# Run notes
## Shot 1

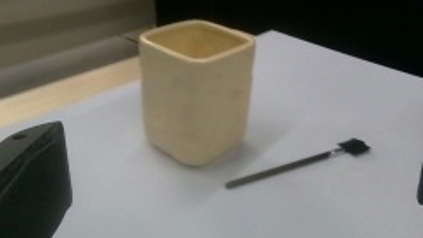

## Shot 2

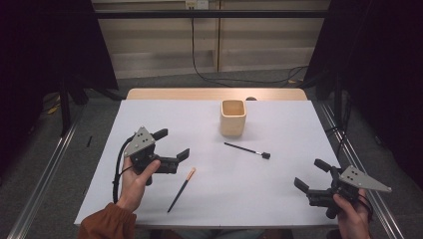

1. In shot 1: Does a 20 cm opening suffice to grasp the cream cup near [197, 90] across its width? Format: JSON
{"answer": true}
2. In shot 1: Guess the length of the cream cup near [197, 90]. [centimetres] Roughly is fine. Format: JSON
{"answer_cm": 14}
